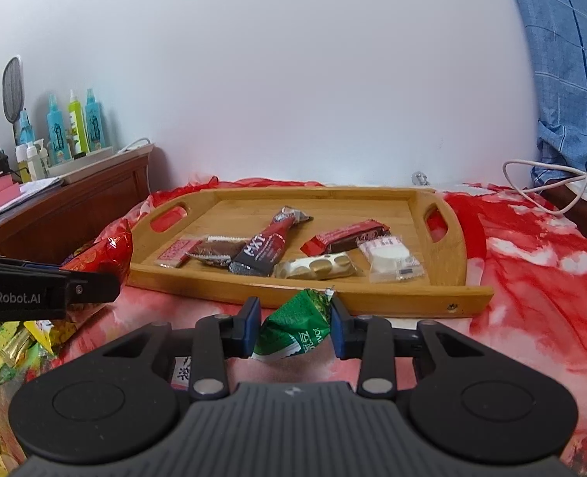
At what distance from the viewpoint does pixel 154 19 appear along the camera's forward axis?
1.681 feet

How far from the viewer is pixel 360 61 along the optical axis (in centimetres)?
50.2

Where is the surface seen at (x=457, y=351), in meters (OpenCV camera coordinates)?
(0.050, 0.035, 0.073)

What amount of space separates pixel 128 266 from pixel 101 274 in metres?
0.030

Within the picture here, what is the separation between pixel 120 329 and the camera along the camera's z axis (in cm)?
20.9

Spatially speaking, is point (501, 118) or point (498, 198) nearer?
point (498, 198)

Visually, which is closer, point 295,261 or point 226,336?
point 226,336

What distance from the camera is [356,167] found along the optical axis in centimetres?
60.8

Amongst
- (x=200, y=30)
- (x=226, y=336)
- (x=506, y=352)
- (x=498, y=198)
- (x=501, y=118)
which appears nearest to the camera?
(x=226, y=336)

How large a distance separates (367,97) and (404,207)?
300 mm

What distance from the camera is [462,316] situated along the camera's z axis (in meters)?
0.179

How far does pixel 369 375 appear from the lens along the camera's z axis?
6.2cm

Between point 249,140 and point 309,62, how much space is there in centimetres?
22.3

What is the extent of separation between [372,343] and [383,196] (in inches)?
13.67

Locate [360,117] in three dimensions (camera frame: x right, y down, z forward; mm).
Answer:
(139, -253, 558)

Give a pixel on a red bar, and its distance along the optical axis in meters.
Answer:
(344,236), 0.269 meters

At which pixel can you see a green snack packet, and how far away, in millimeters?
[296,328], 128 millimeters

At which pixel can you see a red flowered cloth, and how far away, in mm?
[531,266], 221 mm

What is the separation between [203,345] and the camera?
0.249 ft

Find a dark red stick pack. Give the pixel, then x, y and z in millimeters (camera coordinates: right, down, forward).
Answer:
(264, 246), at (-27, 8, 272)

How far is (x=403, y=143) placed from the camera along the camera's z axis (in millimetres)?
561
